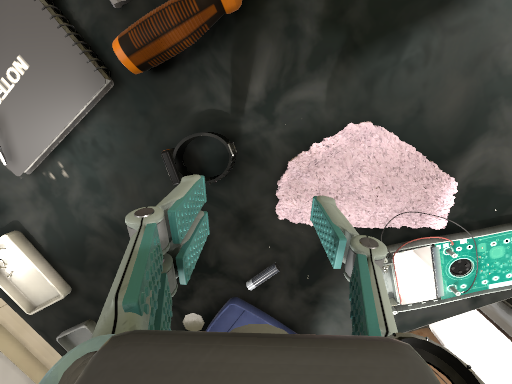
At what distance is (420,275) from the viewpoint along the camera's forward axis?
22.5 centimetres

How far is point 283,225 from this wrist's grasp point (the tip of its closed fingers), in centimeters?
10.3

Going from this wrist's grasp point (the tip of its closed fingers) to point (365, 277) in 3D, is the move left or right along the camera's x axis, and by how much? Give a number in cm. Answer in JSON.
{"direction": "right", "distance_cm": 3.8}

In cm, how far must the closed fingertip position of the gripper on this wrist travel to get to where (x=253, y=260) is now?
12.9

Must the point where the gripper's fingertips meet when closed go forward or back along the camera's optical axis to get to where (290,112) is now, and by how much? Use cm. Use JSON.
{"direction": "forward", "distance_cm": 6.4}

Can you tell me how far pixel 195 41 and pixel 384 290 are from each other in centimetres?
20.9

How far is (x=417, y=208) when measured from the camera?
0.21 metres

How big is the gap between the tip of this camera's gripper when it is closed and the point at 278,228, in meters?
0.10

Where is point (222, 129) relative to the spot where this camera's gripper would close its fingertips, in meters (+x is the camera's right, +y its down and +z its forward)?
(-0.034, -0.076, 0.074)

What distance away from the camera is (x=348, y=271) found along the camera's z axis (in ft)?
0.32

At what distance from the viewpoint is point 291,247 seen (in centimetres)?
23.6

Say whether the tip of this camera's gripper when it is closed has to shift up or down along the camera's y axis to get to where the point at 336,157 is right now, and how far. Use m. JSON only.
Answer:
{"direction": "up", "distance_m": 0.048}

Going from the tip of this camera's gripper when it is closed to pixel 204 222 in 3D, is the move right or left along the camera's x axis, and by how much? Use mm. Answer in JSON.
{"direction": "left", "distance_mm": 35}

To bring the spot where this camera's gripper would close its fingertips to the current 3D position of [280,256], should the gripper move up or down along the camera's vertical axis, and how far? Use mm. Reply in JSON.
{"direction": "down", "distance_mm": 56}

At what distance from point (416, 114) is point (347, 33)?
91 mm

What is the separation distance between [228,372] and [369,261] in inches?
3.29

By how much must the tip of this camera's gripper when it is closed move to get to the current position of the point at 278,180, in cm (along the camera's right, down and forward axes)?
(2.1, -2.8, 8.4)

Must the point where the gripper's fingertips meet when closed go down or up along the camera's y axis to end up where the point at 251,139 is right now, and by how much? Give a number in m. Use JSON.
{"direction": "up", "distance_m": 0.067}

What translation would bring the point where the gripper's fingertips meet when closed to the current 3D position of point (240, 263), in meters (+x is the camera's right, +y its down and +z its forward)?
(-0.020, 0.066, 0.116)

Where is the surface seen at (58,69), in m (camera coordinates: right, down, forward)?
(-0.175, -0.109, 0.190)
